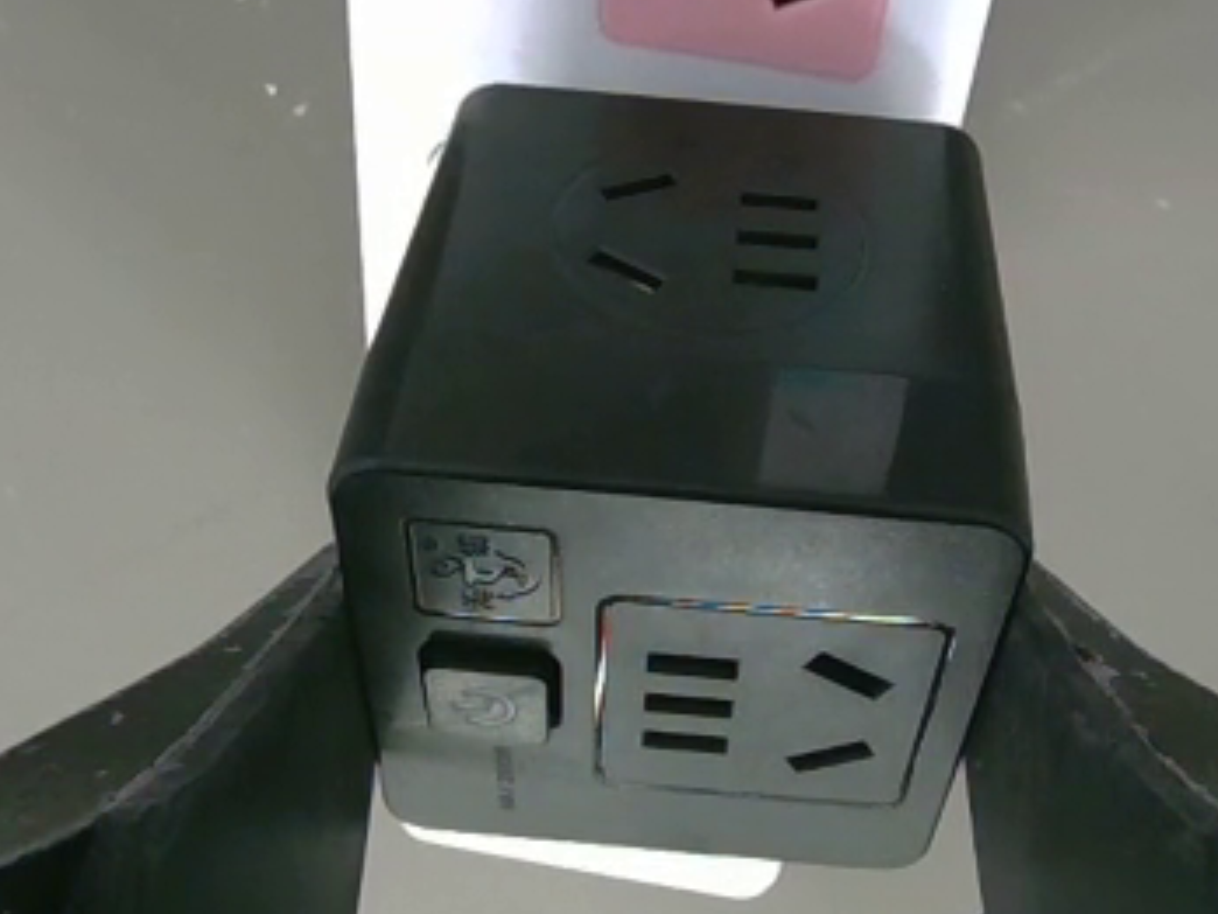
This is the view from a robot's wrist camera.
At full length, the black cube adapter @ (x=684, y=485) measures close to 7.9 cm.
